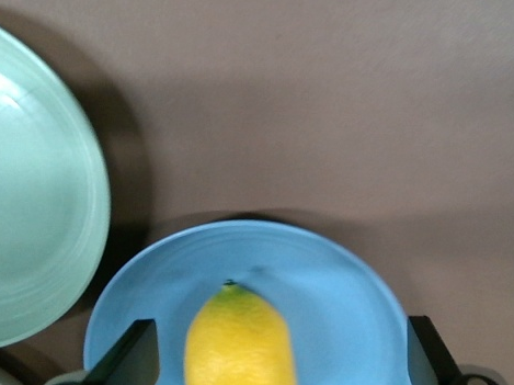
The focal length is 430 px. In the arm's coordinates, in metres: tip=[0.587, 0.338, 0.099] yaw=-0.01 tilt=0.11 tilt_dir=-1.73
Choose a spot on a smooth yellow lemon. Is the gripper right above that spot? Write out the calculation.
Smooth yellow lemon: pixel (240, 360)
Where the gripper would land: (293, 240)
Gap right in the image ≈ -0.026 m
Gap up in the image ≈ -0.048 m
Image right, in the arm's axes = (cos(yaw), sin(yaw)) = (cos(-0.01), sin(-0.01)) = (1.000, -0.010)
Image up, in the arm's axes = (-sin(yaw), cos(yaw)) = (0.010, 1.000)
Move = gap right × image right + gap up × image up = -0.026 × (1.000, -0.010) + (-0.048) × (0.010, 1.000) = (-0.026, -0.048) m
Target = tip + move = (0.587, 0.338) + (-0.026, -0.048) = (0.561, 0.290) m
Distance to move = √((-0.026)² + (-0.048)²) = 0.055 m
Lined up (within 0.02 m)? 0.055 ≥ 0.02, so no
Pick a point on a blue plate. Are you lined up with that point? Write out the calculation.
Blue plate: pixel (331, 287)
Where the gripper would land: (293, 240)
Gap right in the image ≈ 0.022 m
Gap up in the image ≈ -0.035 m
Image right, in the arm's axes = (cos(yaw), sin(yaw)) = (cos(-0.01), sin(-0.01)) = (1.000, -0.010)
Image up, in the arm's axes = (-sin(yaw), cos(yaw)) = (0.010, 1.000)
Move = gap right × image right + gap up × image up = 0.022 × (1.000, -0.010) + (-0.035) × (0.010, 1.000) = (0.022, -0.035) m
Target = tip + move = (0.587, 0.338) + (0.022, -0.035) = (0.609, 0.303) m
Distance to move = √(0.022² + (-0.035)²) = 0.041 m
Lined up (within 0.02 m)? 0.041 ≥ 0.02, so no
